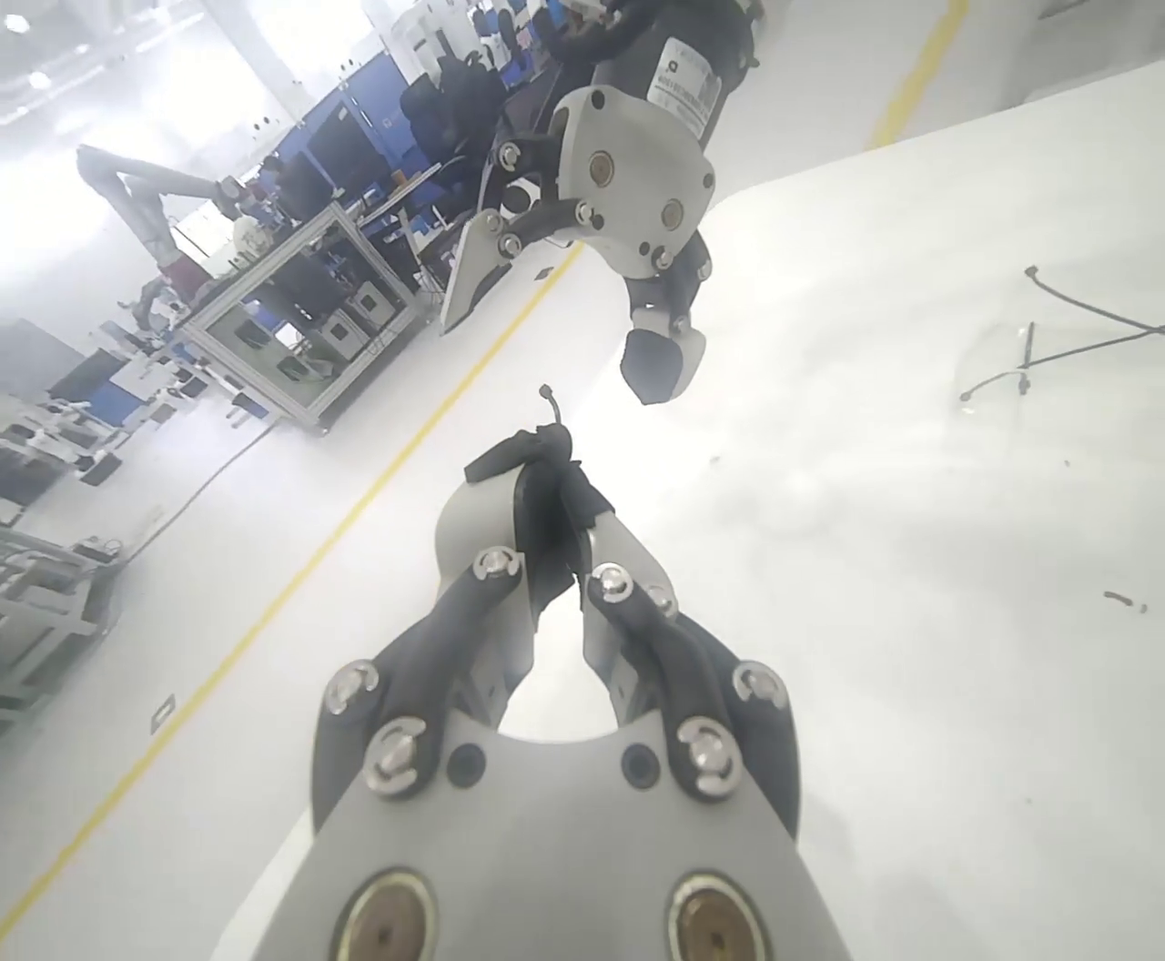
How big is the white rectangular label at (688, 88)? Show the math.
Physical size ≈ 2.7 cm
Endpoints: (655, 74), (716, 101)
Size in the image = √((716 - 655)² + (101 - 74)²) = 67 px
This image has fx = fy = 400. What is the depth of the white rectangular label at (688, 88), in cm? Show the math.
Distance from the camera = focal length · physical size / size in the image = 400 · 2.7 / 67 = 16.1 cm
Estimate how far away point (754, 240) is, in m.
0.51
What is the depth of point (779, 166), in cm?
198.8
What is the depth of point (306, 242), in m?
2.68
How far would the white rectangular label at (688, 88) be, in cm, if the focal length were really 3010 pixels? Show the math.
Distance from the camera = focal length · physical size / size in the image = 3010 · 2.7 / 67 = 121.3 cm
